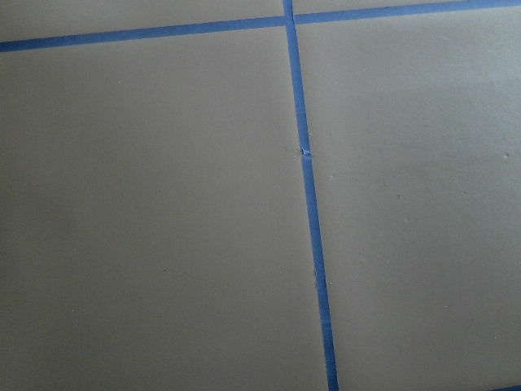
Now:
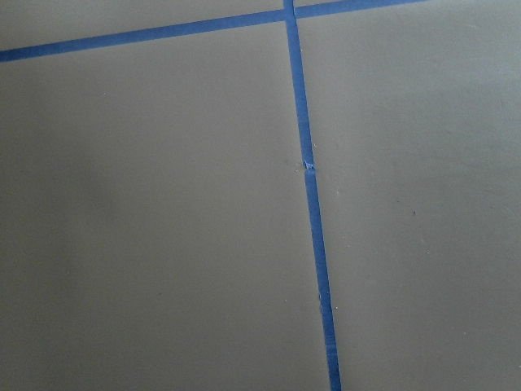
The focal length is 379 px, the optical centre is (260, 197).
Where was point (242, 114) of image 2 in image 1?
[246, 104]
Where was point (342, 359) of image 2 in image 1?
[336, 333]
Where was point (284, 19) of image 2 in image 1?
[284, 24]
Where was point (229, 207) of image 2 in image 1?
[233, 188]
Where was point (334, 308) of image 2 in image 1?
[329, 283]
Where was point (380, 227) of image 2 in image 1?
[369, 208]
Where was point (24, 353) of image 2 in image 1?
[23, 332]
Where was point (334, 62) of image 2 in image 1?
[327, 62]
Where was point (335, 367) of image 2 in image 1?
[330, 341]
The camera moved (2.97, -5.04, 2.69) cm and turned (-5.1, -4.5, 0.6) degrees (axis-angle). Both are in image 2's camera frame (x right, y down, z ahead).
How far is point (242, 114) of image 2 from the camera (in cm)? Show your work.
Match in image 1: (246, 104)
Lens distortion: small
Corrected for the turn = (246, 104) rotated by (5.1, 4.5, -0.6) degrees = (275, 67)
Shift in y = 67 - 114 = -47 px
Pixels from centre = 67 - 197 = -130 px
Depth = (focal length * move down - pixels from centre * move ahead) / shift = (379 * (-5.04) - (-130) * 2.69) / (-47) = (-1910.16 - (-349.7)) / (-47) = -1560.46 / (-47) = 33.2 cm
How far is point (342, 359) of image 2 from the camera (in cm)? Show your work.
Match in image 1: (336, 333)
Lens distortion: small
Corrected for the turn = (336, 333) rotated by (5.1, 4.5, -0.6) degrees = (366, 297)
Shift in y = 297 - 359 = -62 px
Pixels from centre = 297 - 197 = 100 px
Depth = (focal length * move down - pixels from centre * move ahead) / shift = (379 * (-5.04) - 100 * 2.69) / (-62) = (-1910.16 - 269) / (-62) = -2179.16 / (-62) = 35.1 cm
